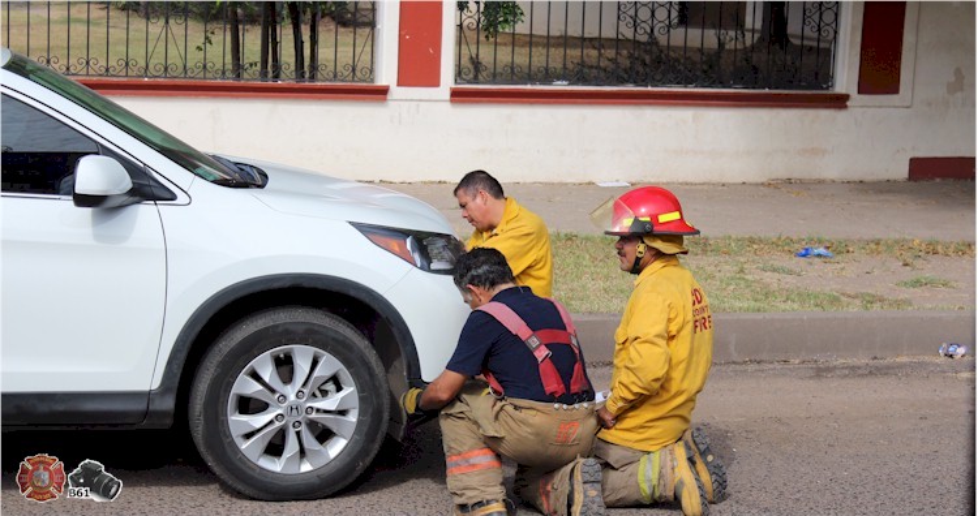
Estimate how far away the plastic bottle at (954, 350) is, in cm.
831.2
